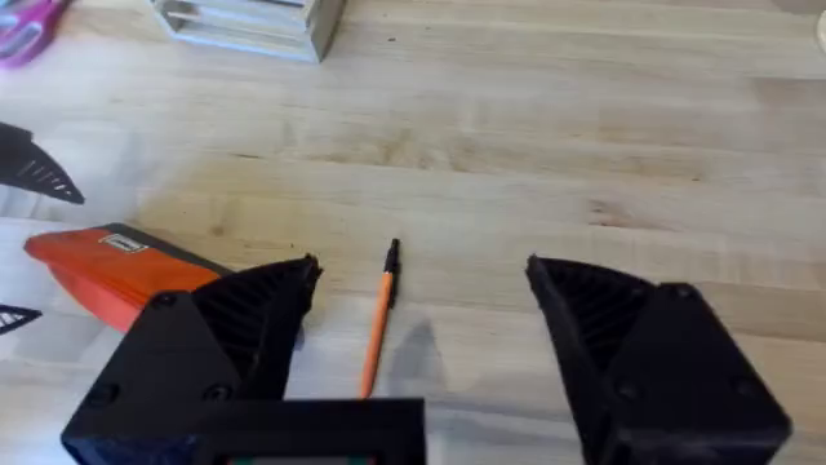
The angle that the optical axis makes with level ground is 72°.
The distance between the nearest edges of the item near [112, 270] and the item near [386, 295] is 0.135 metres.
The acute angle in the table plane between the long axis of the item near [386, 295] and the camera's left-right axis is 80°.
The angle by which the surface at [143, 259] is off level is 57°.
